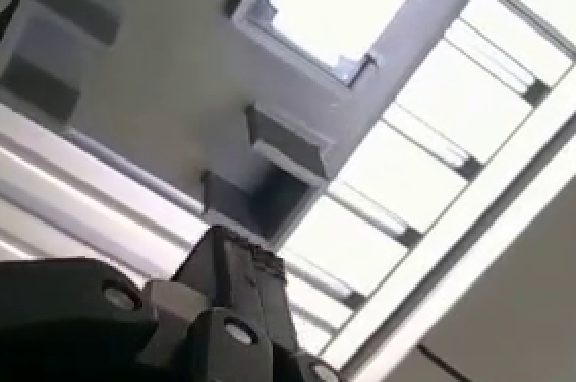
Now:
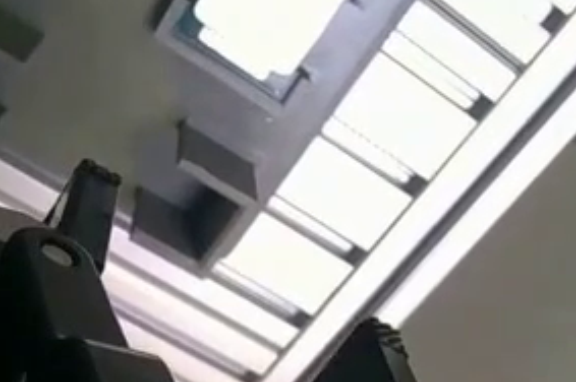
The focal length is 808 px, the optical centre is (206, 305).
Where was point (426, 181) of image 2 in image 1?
[481, 165]
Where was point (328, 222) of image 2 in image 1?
[386, 204]
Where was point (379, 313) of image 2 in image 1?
[429, 297]
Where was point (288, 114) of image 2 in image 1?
[353, 99]
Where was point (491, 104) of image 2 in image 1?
[547, 89]
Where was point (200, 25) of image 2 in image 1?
[274, 11]
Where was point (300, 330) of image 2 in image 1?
[353, 311]
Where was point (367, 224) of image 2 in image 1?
[423, 207]
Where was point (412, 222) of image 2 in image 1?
[465, 206]
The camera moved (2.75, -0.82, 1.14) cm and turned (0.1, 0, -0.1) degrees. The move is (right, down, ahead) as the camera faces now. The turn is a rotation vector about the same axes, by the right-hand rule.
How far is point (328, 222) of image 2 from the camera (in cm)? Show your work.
Same point in image 1: (386, 204)
Lens distortion: small
Corrected for the turn = (386, 204) rotated by (-0.1, 0, 0.1) degrees = (386, 206)
Shift in x = 386 - 328 = 58 px
Pixels from centre = 386 - 206 = 180 px
Depth = (focal length * move right - pixels from centre * move ahead) / shift = (808 * 2.75 - 180 * 1.14) / 58 = (2222 - 205.2) / 58 = 2016.8 / 58 = 34.8 cm
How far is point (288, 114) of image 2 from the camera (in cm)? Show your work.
Same point in image 1: (353, 99)
Lens distortion: small
Corrected for the turn = (353, 99) rotated by (-0.1, 0, 0.1) degrees = (353, 101)
Shift in x = 353 - 288 = 65 px
Pixels from centre = 353 - 206 = 147 px
Depth = (focal length * move right - pixels from centre * move ahead) / shift = (808 * 2.75 - 147 * 1.14) / 65 = (2222 - 167.58) / 65 = 2054.42 / 65 = 31.6 cm
